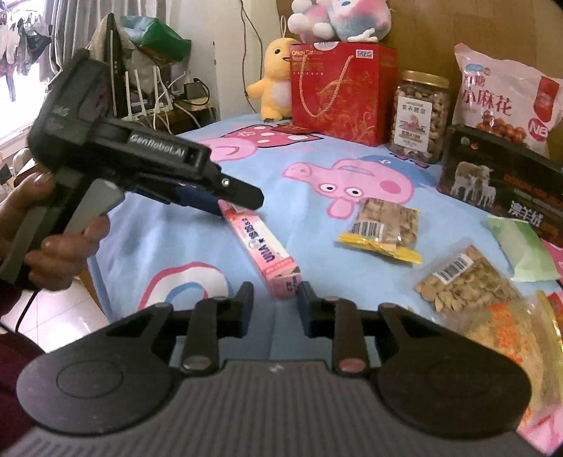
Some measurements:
Can you tell me whether the spot at pixel 287,82 or the spot at pixel 172,101 is closer to the camera? Use a full sentence. Out of the spot at pixel 287,82 and the spot at pixel 172,101, closest to the camera is the spot at pixel 287,82.
What's the distance to the red gift bag from the camera position in cm? Use a full sentence. In camera coordinates, the red gift bag has a depth of 40.8 centimeters.
Give a pixel on a nut jar, and its distance along the optical axis in cm. 418,116, 35.0 centimeters
Depth of the spot at pixel 340,324 from the viewer in cm? Tell me briefly. The depth of the spot at pixel 340,324 is 7.5 centimeters.
